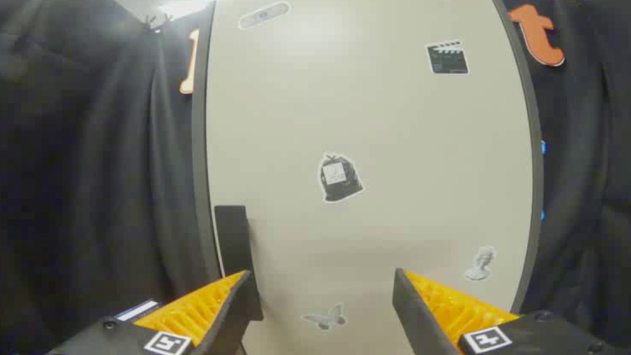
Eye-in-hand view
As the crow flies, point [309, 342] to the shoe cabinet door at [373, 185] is 23.5 centimeters.
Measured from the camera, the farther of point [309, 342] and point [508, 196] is point [309, 342].
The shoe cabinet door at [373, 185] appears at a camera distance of 26.4 centimeters.
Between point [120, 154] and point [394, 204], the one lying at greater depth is point [120, 154].
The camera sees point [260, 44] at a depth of 26.6 centimeters.
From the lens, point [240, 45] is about 26.9 centimeters away.
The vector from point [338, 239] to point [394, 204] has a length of 6.7 centimeters.
